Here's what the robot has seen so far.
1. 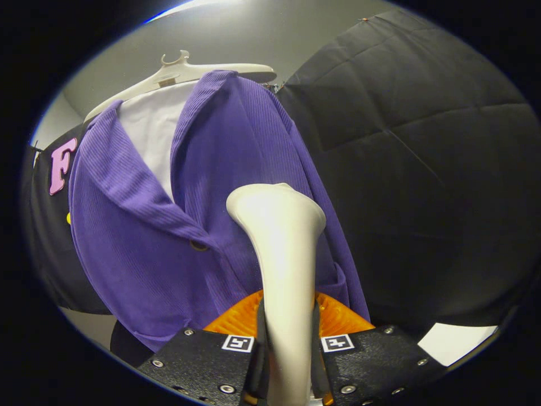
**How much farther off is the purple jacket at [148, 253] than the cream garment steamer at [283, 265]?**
0.033 metres

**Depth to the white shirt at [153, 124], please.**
0.181 metres

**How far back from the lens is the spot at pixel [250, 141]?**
0.191 metres

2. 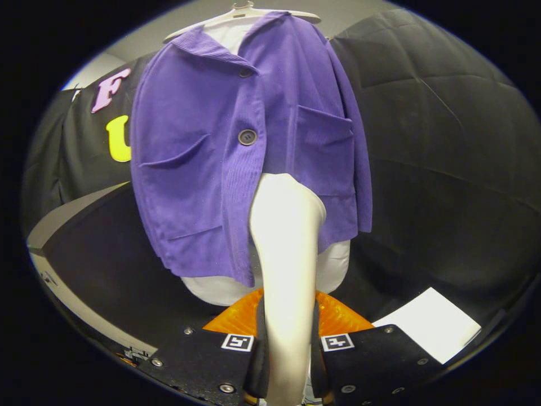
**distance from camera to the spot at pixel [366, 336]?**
0.055 metres

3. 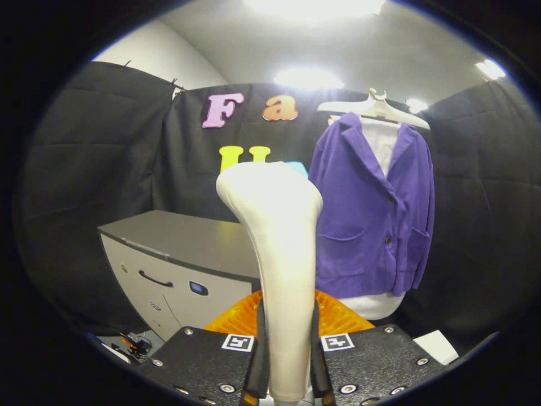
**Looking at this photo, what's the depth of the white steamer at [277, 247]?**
0.119 metres

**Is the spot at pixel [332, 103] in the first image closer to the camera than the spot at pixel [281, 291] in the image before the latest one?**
no

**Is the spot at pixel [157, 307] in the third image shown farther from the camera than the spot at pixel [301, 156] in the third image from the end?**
yes

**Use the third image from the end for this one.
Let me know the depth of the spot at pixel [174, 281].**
0.152 metres

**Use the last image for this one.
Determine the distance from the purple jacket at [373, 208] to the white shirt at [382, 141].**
0.199 metres

